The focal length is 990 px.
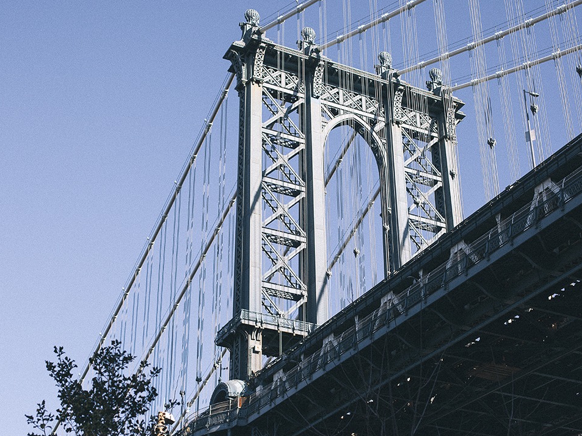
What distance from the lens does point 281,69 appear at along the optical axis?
5659cm

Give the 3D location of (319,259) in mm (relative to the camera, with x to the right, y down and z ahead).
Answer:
(1450, 2144, 51315)

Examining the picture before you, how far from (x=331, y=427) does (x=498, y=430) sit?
25.2ft

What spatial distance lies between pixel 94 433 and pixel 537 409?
22181 mm

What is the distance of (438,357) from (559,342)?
4.52m

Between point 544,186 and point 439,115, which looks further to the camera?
point 439,115

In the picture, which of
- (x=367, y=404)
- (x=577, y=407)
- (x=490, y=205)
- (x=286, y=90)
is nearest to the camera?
(x=367, y=404)

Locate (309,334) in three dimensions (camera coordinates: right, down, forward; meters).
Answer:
(0.86, 5.51, 46.87)

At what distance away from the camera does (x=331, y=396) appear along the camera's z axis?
142 feet

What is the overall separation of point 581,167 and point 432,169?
29355 mm

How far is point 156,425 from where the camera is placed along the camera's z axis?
94.0 ft

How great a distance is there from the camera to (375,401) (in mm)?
28076

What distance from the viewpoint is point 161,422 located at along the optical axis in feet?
96.7

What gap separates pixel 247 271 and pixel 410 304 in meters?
14.4

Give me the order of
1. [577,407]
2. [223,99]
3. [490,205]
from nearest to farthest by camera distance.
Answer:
[490,205]
[577,407]
[223,99]

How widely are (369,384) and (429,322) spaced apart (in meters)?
9.91

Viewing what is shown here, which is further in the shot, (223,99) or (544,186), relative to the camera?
(223,99)

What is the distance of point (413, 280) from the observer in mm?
38289

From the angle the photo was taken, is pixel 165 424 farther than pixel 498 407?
No

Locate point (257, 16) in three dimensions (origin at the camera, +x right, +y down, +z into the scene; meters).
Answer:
(-1.94, -11.64, 57.23)

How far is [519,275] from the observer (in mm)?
33733

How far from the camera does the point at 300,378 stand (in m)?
42.3

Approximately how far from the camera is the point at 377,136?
194 ft
